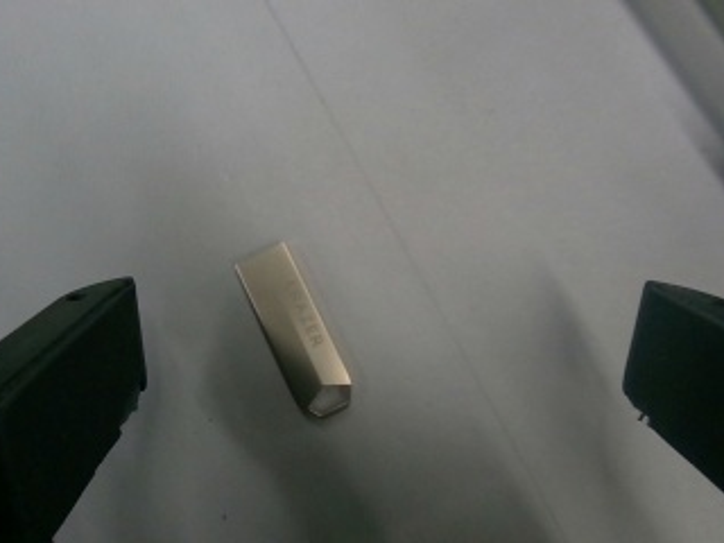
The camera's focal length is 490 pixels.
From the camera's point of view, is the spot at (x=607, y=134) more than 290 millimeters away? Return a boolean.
False
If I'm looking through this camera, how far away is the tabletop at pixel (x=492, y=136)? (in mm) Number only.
118
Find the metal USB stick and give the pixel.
(x=295, y=333)
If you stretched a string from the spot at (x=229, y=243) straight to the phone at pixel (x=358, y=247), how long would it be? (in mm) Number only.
No phone in this image
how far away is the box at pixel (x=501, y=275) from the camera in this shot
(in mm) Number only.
No box visible
